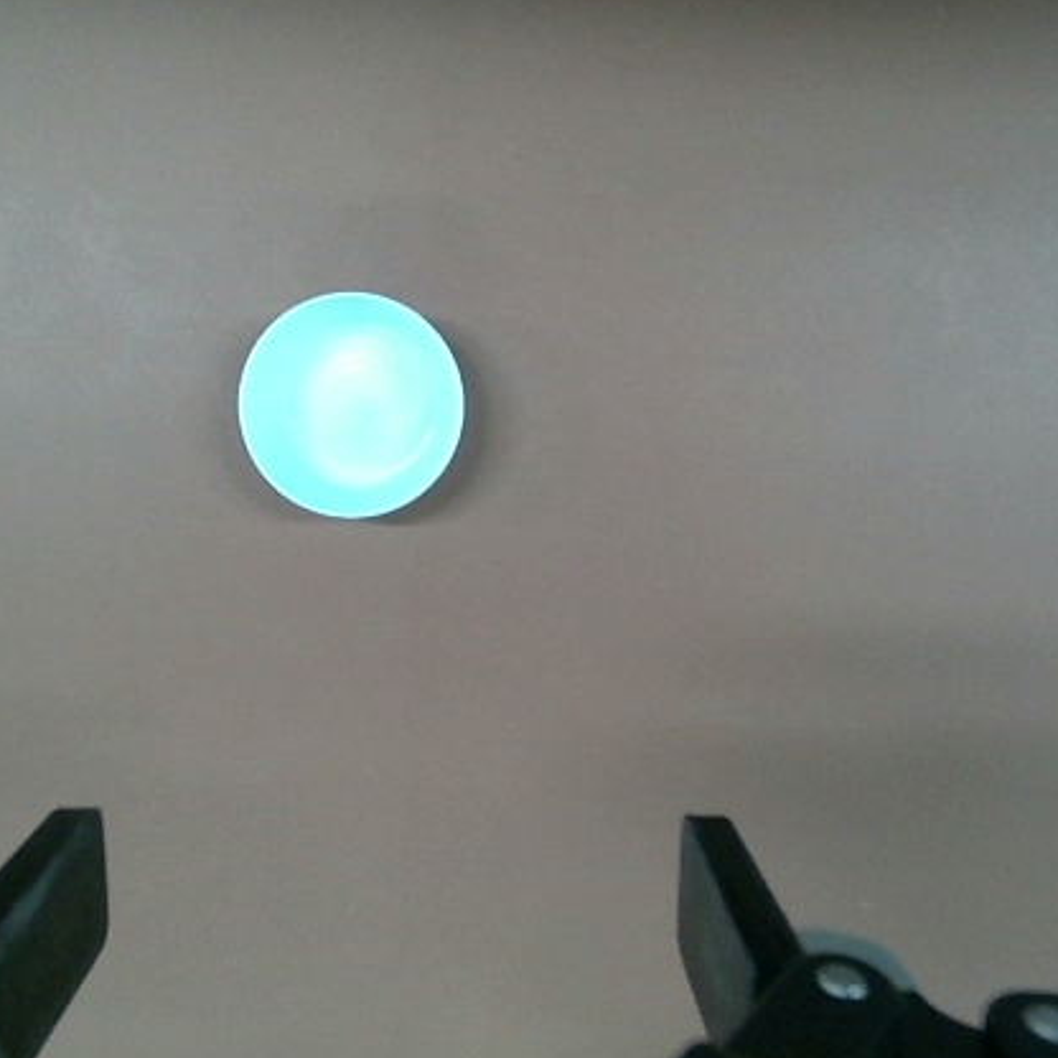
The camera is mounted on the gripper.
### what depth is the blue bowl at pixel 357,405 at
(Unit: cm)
Roughly 56.3 cm.

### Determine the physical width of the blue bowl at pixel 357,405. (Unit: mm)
It measures about 123 mm.

